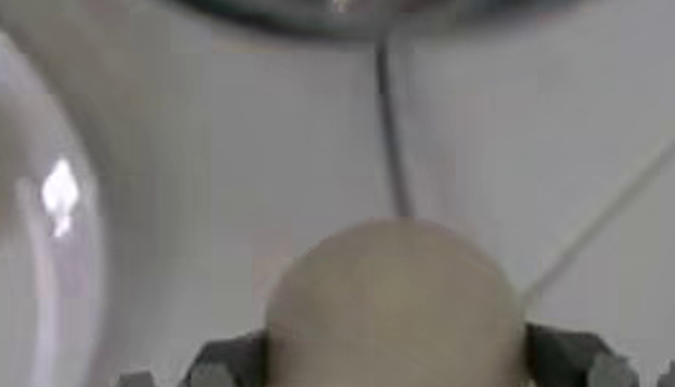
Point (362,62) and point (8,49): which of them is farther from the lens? point (362,62)
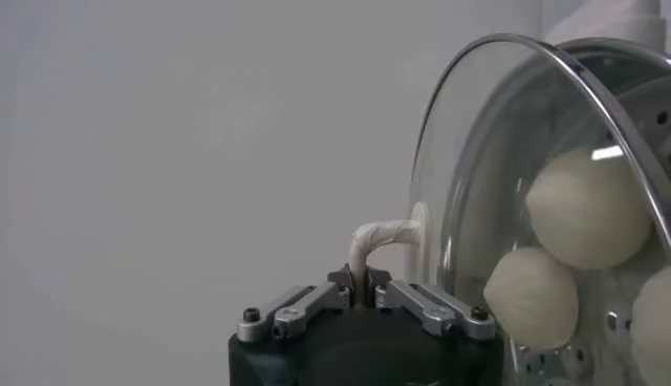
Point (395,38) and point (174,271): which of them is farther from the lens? point (395,38)
